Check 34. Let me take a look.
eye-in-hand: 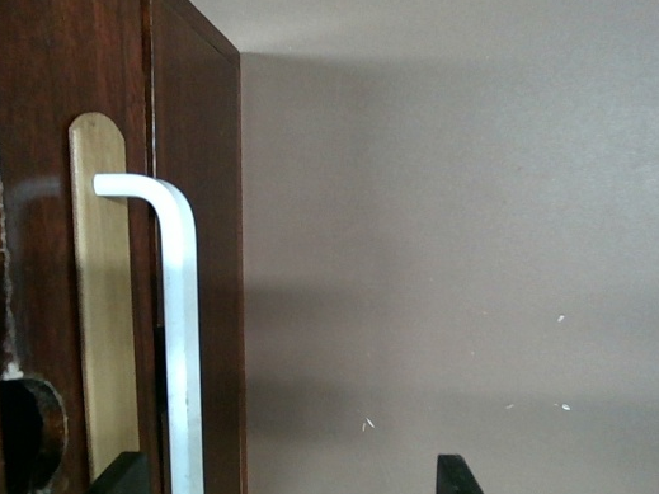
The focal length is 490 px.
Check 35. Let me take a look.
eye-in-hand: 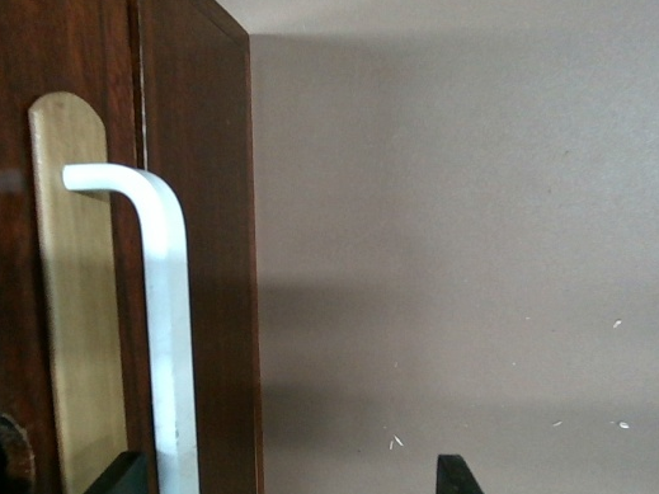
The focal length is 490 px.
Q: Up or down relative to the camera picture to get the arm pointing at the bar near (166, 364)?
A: Up, in the camera frame.
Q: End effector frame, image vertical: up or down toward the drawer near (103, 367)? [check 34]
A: It has to go up to point at the drawer near (103, 367).
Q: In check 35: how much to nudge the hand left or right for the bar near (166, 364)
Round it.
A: Looks like 3 cm left.
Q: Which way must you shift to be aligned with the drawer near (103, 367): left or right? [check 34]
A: Pretty sure it's left.
